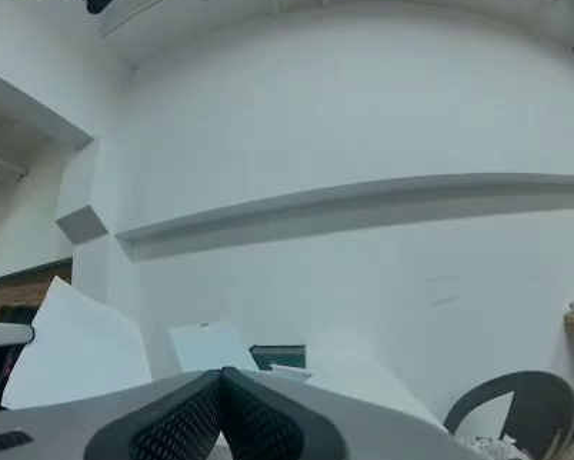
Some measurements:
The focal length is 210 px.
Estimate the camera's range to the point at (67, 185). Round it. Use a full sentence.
The point at (67, 185) sits 93 cm from the camera.
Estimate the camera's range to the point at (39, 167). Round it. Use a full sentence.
The point at (39, 167) sits 142 cm from the camera.
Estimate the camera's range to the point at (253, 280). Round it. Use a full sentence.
The point at (253, 280) sits 100 cm from the camera.
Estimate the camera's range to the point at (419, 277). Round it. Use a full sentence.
The point at (419, 277) sits 94 cm from the camera.
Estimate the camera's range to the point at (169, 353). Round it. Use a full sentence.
The point at (169, 353) sits 91 cm from the camera.
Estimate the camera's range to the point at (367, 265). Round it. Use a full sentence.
The point at (367, 265) sits 98 cm from the camera.
